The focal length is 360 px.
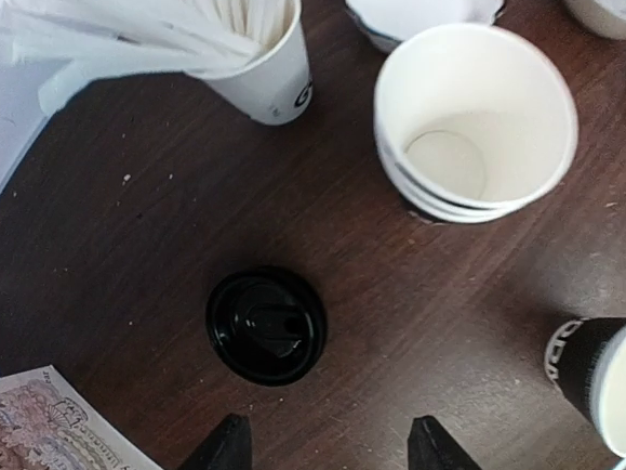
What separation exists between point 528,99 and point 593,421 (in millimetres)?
178

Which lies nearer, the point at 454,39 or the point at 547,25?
the point at 454,39

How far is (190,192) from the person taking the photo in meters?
0.314

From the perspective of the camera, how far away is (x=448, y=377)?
254 millimetres

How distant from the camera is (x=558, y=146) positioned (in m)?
0.127

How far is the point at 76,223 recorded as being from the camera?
34.1 cm

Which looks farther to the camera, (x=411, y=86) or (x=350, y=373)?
(x=350, y=373)

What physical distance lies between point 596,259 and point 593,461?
187 millimetres

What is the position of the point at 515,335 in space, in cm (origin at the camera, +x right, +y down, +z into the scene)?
(15.8, 7.8, 24.7)

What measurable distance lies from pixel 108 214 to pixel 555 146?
0.372 meters

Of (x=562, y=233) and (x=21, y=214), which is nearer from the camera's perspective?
(x=562, y=233)

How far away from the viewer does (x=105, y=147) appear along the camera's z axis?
34.3 centimetres

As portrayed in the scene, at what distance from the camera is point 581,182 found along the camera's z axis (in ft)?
0.809

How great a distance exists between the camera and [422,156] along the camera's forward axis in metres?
0.238

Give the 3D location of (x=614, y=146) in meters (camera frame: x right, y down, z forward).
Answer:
(0.269, -0.082, 0.242)

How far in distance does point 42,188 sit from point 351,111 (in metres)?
0.373

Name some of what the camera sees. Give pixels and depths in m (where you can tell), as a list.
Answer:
- brown wooden table (133, 235): 0.322 m
- stacked white paper cups (474, 120)
- round black plastic lid (266, 325): 0.266 m

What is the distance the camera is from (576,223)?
0.245 metres
